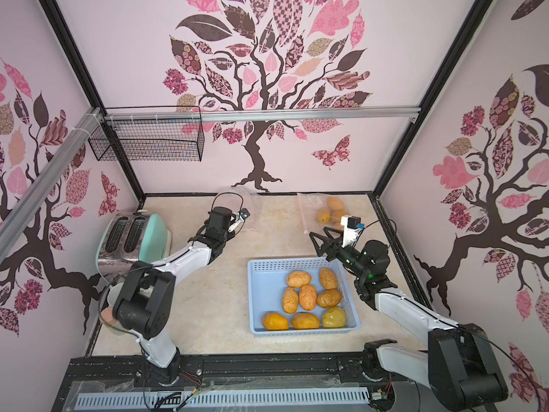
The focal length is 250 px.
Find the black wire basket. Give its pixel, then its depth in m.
(175, 140), 0.803 m
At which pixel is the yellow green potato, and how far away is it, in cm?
(335, 315), 82.2 cm
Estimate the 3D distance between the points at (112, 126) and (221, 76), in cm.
45.3
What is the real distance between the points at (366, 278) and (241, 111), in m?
0.72
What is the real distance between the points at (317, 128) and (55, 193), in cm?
94.6
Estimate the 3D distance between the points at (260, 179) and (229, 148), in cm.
22.7
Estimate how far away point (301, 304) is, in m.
0.85
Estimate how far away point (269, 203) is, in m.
1.20
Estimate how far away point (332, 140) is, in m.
1.07
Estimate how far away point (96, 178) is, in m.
0.87
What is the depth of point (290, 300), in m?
0.84
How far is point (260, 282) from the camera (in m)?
0.94
